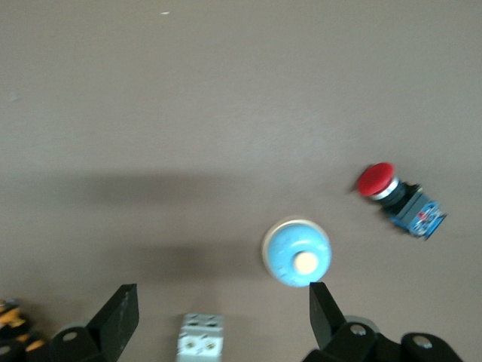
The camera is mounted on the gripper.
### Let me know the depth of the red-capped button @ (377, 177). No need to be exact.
27cm

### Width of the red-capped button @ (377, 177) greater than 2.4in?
no

